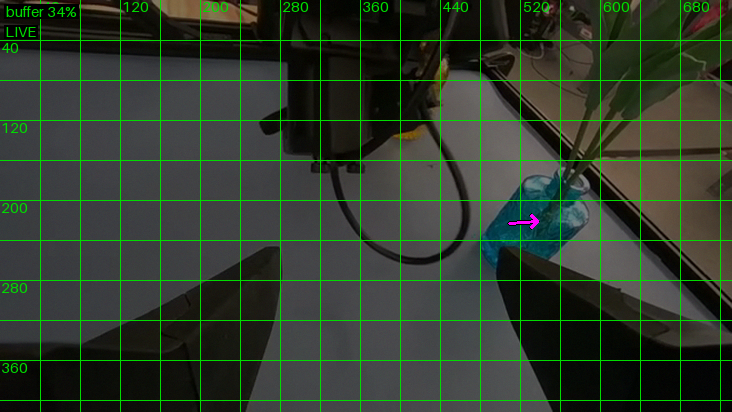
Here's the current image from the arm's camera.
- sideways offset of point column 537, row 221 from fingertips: 0.136 m right
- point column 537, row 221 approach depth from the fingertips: 0.196 m
